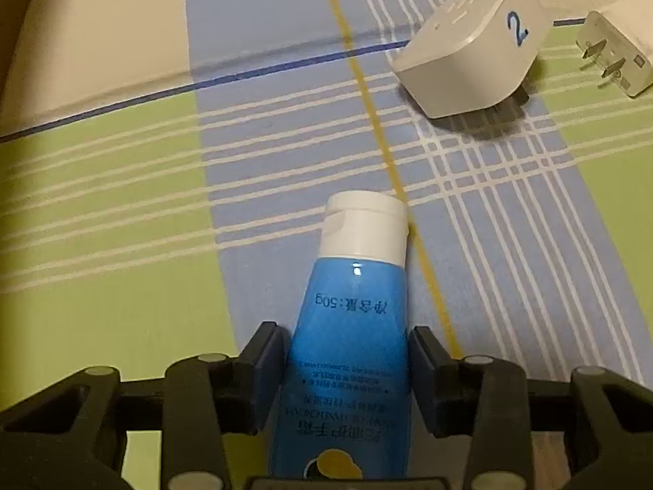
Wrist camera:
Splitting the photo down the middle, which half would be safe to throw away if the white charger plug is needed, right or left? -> left
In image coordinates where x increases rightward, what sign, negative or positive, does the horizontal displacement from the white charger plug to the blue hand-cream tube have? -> negative
